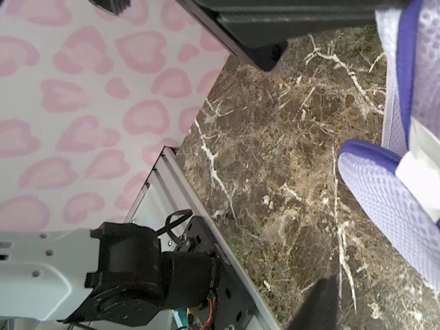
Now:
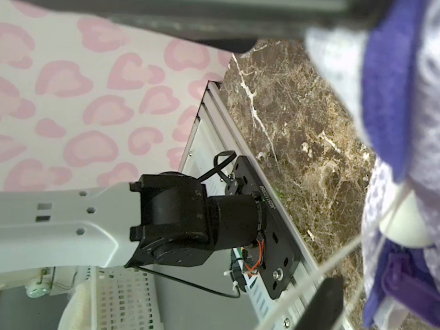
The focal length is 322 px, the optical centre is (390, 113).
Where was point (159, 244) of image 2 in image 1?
[110, 295]
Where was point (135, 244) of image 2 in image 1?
[87, 292]
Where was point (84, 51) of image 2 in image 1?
[41, 111]
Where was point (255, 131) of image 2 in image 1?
[213, 190]
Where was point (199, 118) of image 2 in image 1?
[149, 184]
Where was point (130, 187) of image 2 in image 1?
[91, 233]
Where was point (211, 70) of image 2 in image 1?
[169, 136]
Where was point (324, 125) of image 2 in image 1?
[286, 177]
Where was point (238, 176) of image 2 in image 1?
[190, 236]
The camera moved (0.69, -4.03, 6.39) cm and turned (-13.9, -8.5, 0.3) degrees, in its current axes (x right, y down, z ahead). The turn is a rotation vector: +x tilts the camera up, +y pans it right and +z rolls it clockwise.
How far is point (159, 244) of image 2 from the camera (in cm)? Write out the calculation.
Match in image 1: (110, 295)
Lens distortion: small, but non-square pixels can throw off triangulation
Depth by eye ≈ 31.9 cm
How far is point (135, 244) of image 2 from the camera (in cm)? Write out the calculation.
Match in image 1: (87, 292)
Lens distortion: small, but non-square pixels can throw off triangulation
Depth by eye ≈ 29.9 cm
